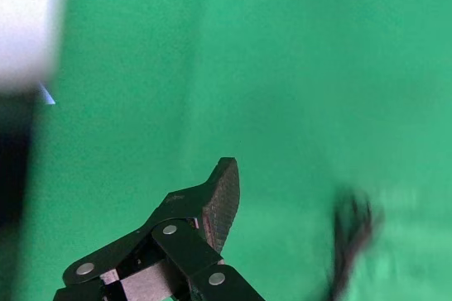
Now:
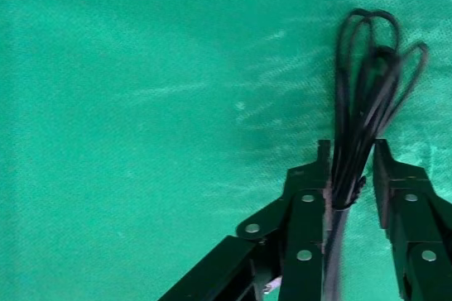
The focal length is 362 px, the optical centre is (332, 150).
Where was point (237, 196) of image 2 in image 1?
[282, 294]
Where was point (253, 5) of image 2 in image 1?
[292, 187]
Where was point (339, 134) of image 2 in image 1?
[341, 253]
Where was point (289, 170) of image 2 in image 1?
[321, 282]
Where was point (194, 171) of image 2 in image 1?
[258, 281]
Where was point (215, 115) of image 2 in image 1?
[270, 247]
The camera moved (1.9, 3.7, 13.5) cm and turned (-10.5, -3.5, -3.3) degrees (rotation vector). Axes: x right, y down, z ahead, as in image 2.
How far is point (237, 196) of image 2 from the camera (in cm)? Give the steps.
Same point in image 1: (282, 294)
Lens distortion: small
Corrected for the turn = (282, 294) rotated by (10.5, 3.5, 3.3) degrees = (301, 219)
Disparity in x = 301 - 237 = 64 px
Pixels from centre = 301 - 332 = -31 px
Depth = (focal length × move right - pixels from centre × move ahead) / disparity = (362 × 1.9 - (-31) × 13.5) / 64 = (687.8 - (-418.5)) / 64 = 1106.3 / 64 = 17.3 cm
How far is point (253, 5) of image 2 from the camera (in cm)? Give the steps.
Same point in image 1: (292, 187)
Lens distortion: small
Corrected for the turn = (292, 187) rotated by (10.5, 3.5, 3.3) degrees = (314, 119)
Disparity in y = 119 - 5 = 114 px
Pixels from centre = 119 - 150 = -31 px
Depth = (focal length × move down - pixels from centre × move ahead) / disparity = (362 × 3.7 - (-31) × 13.5) / 114 = (1339.4 - (-418.5)) / 114 = 1757.9 / 114 = 15.4 cm
